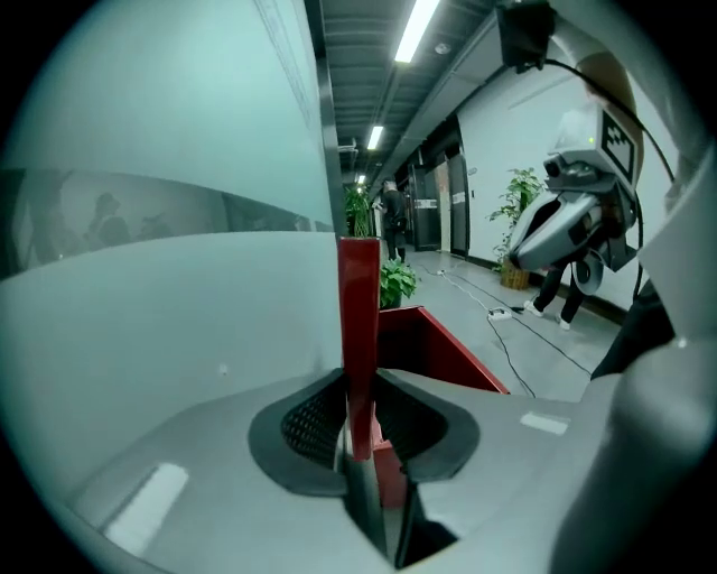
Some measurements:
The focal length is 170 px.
Find which of pixel (390, 285) and pixel (299, 150) lies farther from the camera. Pixel (390, 285)
Of the two, pixel (287, 280) and pixel (309, 204), which one is farther back? Pixel (309, 204)
Is pixel (453, 355) farther from the camera than pixel (352, 364), or is it the other way around? Pixel (453, 355)
Checking: how far is pixel (404, 322) from my camera right now? Report lengths in cm. 43.5 cm
For the log: distance between pixel (287, 280) and pixel (390, 285)? Report lengths in cm. 91.2 cm
How far is pixel (299, 150) from pixel (309, 204)? Report lengths in cm. 17.3 cm
Could you tell me how far apart pixel (404, 322) and pixel (453, 355) really are? Report lengths in cm. 16.6 cm
